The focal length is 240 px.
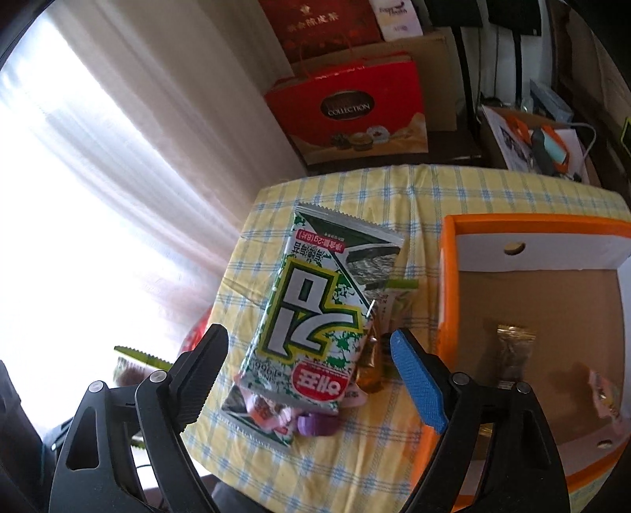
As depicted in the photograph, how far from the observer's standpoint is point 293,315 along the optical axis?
0.508ft

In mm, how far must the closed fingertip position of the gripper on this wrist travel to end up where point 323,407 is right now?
71

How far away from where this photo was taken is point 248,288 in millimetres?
266

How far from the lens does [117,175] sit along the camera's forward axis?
22.2cm

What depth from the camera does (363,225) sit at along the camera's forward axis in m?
0.157

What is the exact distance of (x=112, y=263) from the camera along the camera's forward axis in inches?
11.16

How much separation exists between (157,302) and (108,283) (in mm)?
104

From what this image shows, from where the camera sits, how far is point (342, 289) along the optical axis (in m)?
0.153

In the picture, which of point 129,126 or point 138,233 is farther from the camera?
point 138,233

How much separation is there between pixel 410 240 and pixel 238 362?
207 millimetres

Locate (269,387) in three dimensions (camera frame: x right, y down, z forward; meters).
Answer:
(-0.028, 0.089, 0.157)

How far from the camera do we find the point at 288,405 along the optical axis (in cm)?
15.6

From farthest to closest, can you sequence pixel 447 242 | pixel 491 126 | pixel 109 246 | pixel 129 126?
pixel 491 126
pixel 109 246
pixel 129 126
pixel 447 242

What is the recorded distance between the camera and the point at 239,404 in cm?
18.5

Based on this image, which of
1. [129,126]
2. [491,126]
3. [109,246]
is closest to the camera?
[129,126]

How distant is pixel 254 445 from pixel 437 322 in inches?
7.80

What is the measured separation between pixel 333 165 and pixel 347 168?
1.40 inches

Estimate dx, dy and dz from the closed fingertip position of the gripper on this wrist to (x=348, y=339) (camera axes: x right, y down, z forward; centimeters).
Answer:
(2.4, 1.2, 2.0)

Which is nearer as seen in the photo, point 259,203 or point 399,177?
point 399,177

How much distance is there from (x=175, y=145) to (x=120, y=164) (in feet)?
0.277

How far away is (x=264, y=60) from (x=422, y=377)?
0.601 m

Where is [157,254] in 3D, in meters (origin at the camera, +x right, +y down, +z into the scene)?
(-0.249, -0.015, 0.343)

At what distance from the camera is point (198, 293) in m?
0.432

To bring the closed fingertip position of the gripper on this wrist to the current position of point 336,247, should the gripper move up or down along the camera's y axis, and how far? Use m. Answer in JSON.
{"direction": "up", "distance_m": 0.047}

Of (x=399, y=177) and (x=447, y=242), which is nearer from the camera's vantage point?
(x=447, y=242)

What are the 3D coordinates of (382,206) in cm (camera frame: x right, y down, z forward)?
(7.6, -5.9, 23.8)

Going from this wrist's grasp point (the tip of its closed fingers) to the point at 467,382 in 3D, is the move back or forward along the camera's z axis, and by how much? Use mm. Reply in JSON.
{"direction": "back", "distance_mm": 70}
